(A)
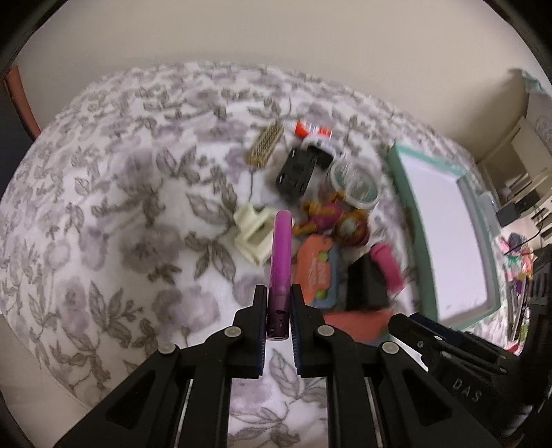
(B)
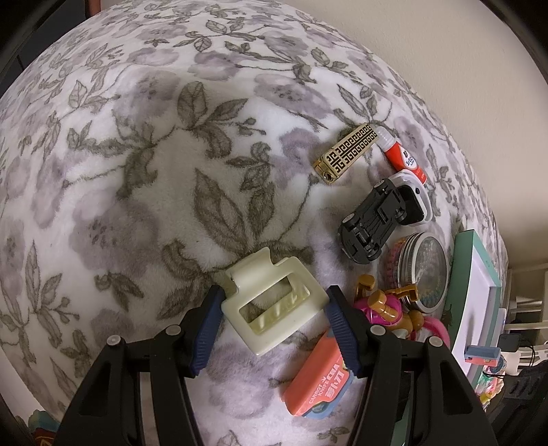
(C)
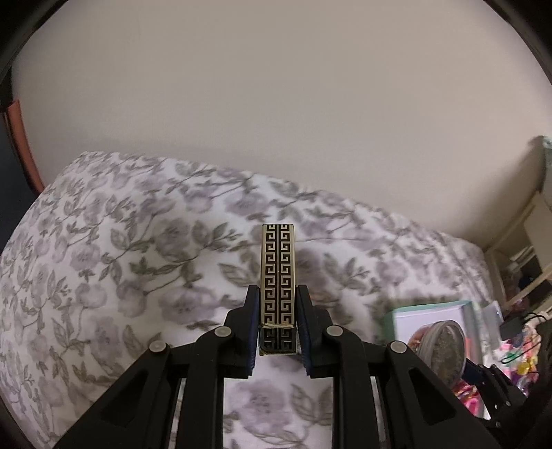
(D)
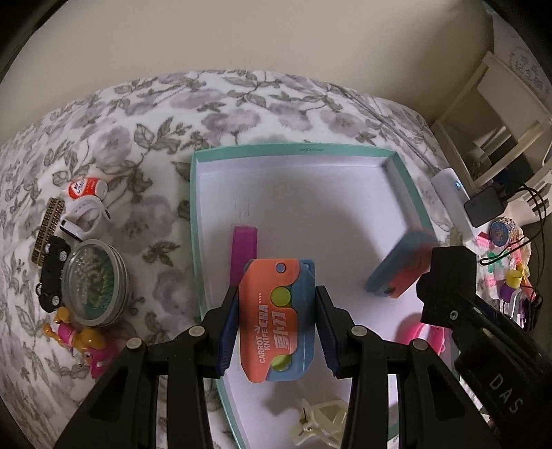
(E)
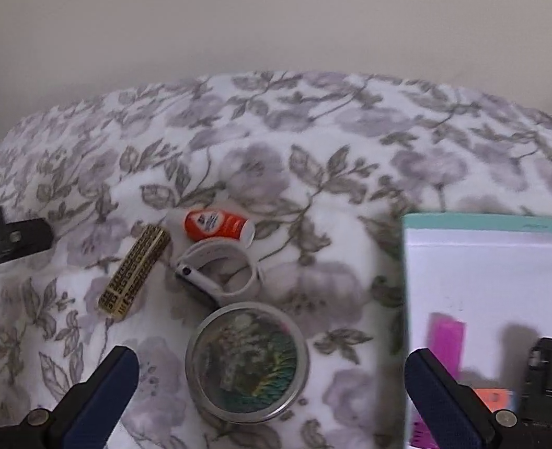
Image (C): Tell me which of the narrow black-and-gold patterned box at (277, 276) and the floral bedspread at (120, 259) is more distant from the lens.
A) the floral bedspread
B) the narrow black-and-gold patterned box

A) the floral bedspread

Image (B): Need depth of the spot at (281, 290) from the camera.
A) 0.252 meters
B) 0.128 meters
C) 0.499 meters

B) 0.128 meters

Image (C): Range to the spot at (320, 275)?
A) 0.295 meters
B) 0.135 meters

A) 0.295 meters

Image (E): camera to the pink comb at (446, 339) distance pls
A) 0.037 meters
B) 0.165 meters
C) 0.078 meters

B) 0.165 meters

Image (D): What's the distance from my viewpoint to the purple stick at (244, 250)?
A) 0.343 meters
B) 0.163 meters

B) 0.163 meters

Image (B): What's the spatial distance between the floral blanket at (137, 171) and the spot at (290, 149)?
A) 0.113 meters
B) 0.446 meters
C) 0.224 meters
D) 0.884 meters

A) 0.113 meters

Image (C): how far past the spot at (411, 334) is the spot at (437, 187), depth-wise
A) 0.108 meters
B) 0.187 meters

A) 0.108 meters

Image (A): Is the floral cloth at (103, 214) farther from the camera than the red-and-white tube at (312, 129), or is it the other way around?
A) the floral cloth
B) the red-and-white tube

B) the red-and-white tube

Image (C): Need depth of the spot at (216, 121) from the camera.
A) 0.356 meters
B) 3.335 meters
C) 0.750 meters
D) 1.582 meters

A) 0.356 meters

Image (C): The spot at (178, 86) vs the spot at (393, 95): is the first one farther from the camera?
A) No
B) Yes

B) Yes

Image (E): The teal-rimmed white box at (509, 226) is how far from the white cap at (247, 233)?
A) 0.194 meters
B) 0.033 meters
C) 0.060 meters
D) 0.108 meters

A) 0.194 meters

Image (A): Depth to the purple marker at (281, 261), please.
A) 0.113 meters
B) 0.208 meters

A) 0.113 meters

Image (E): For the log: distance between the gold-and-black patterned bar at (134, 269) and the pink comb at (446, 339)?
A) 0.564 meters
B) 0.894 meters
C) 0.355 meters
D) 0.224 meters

D) 0.224 meters

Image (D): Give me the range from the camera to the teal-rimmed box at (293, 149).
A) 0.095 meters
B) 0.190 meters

B) 0.190 meters

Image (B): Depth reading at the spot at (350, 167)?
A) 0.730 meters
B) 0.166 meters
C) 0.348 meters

B) 0.166 meters

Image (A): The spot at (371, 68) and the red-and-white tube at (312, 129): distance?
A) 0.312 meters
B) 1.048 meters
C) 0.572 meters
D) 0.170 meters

A) 0.312 meters

